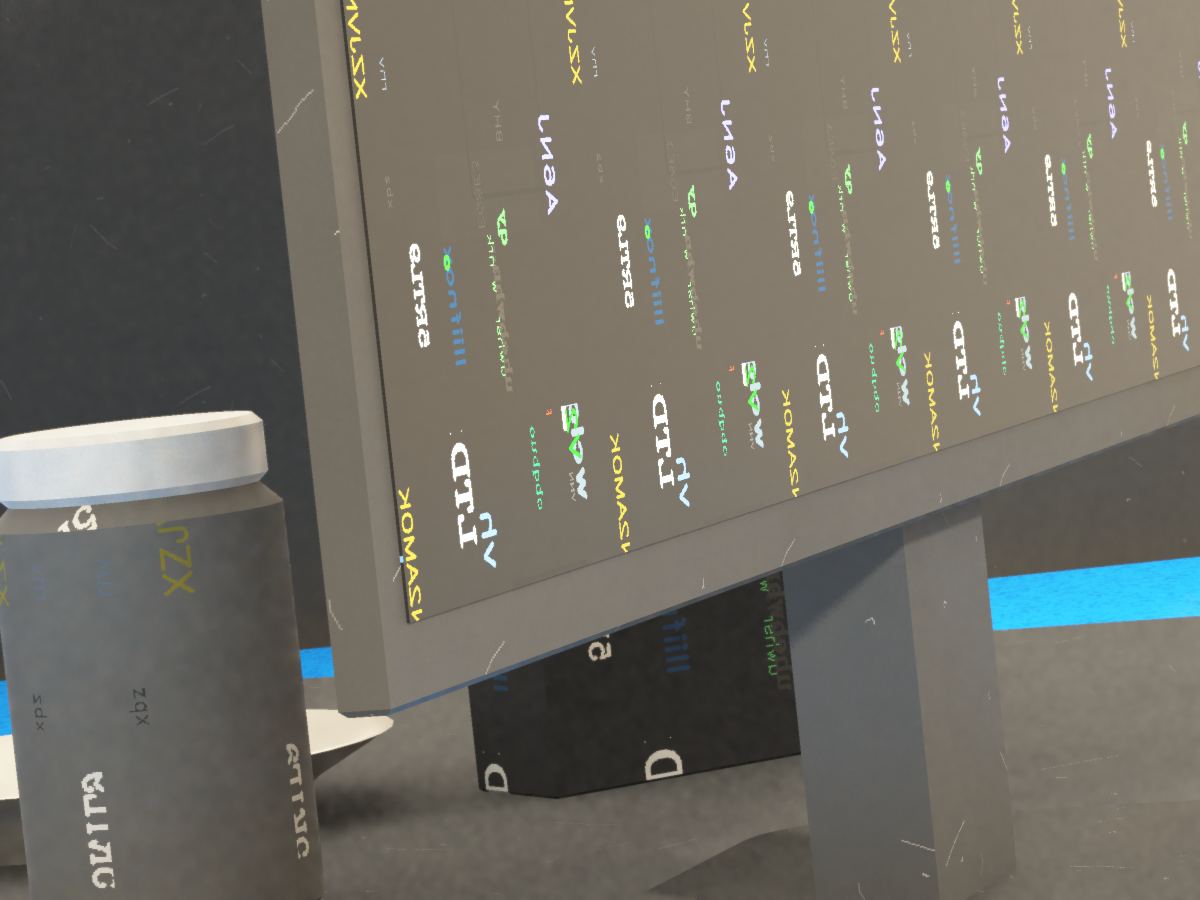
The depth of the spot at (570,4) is 31.2 inches.
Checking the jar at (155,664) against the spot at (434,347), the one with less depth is the spot at (434,347).
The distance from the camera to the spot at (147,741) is 42.9 inches.
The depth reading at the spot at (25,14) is 72.6 inches.
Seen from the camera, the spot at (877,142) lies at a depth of 37.1 inches.
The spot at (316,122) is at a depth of 27.6 inches.
